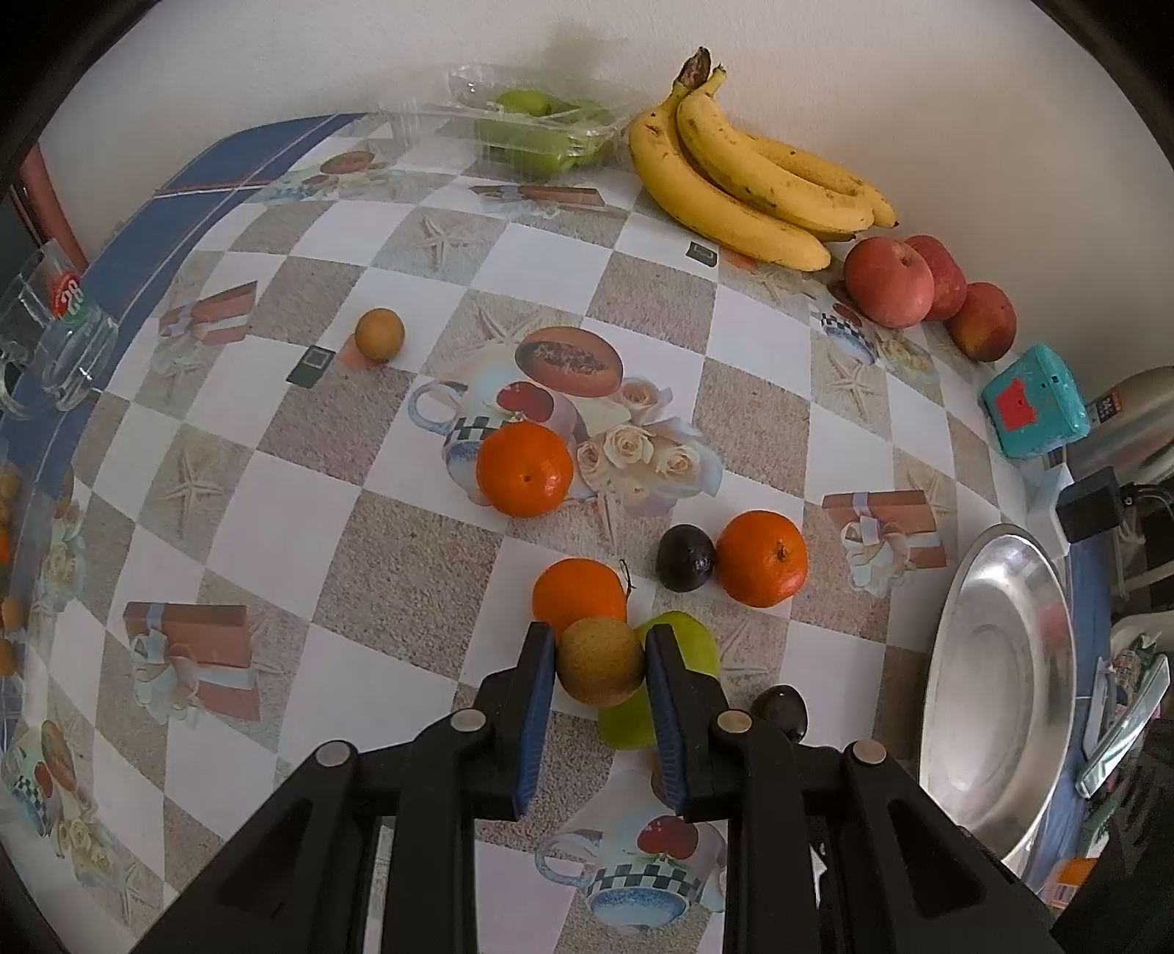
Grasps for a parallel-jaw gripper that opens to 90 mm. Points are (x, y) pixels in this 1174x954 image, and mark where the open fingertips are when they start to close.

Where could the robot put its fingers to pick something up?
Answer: [[451, 479], [594, 484]]

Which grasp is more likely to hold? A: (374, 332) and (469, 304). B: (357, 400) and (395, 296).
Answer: B

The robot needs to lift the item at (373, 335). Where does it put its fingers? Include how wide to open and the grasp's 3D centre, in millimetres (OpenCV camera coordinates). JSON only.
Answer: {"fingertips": [[340, 363], [426, 327]], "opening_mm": 46, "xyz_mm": [-103, -84, 191]}

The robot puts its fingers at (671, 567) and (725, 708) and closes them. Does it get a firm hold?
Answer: No

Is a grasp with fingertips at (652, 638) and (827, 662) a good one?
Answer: No

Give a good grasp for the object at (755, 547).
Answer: [[715, 625], [736, 496]]

